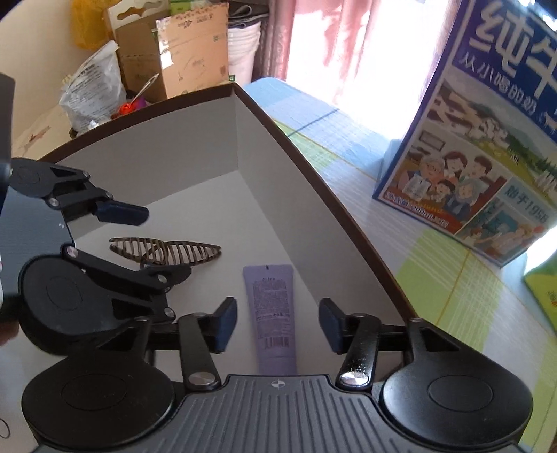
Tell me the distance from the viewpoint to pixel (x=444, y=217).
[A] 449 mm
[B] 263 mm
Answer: B
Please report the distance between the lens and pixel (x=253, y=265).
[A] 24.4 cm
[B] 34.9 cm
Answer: A
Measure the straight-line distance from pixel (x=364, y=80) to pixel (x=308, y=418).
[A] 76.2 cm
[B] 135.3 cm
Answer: B
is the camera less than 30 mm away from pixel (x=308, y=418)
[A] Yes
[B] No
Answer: B
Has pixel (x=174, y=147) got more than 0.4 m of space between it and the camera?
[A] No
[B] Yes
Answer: A
